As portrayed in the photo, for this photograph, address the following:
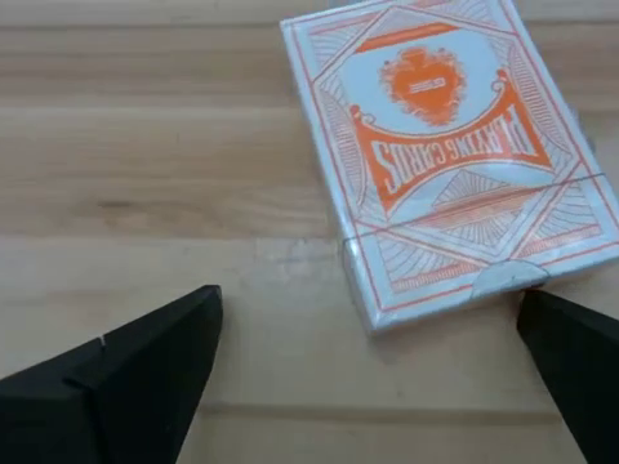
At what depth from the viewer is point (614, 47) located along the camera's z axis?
11.6 cm

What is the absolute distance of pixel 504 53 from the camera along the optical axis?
0.101m

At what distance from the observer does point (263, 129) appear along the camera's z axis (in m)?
0.114

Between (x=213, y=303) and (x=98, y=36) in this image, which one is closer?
(x=213, y=303)

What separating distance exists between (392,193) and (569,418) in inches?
2.26

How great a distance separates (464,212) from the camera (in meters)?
0.088

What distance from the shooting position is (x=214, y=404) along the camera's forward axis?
0.304 ft

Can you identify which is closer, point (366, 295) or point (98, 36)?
point (366, 295)

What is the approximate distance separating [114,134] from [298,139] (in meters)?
0.050

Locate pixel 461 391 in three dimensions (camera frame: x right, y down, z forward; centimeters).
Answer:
(3.3, 3.5, 9.0)

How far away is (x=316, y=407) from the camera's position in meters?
0.091

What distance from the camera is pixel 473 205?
8.8 cm

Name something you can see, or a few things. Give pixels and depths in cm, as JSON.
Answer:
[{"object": "card pack", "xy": [458, 154], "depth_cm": 9.2}]

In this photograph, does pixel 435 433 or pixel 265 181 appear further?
pixel 265 181

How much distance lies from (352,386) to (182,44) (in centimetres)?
10.6

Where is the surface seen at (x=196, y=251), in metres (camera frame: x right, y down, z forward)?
(-0.027, 0.005, 0.104)

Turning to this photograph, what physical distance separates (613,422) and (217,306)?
0.081 m

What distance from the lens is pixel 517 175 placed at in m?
0.090
